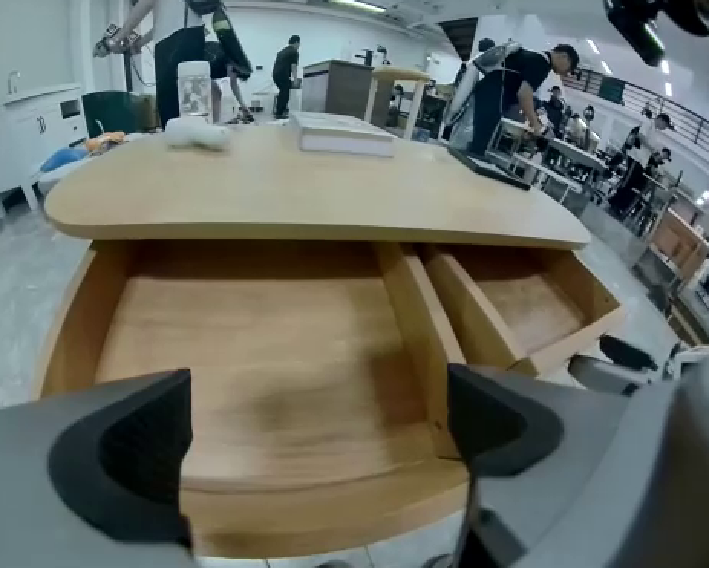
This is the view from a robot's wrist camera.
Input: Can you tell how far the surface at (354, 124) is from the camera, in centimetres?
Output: 38.6
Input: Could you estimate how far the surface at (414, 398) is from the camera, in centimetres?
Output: 21.5
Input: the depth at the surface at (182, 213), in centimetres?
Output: 14.6
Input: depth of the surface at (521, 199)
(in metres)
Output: 0.376
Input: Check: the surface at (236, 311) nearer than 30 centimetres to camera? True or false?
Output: True.
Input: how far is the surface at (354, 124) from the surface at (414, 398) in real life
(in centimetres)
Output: 45.2
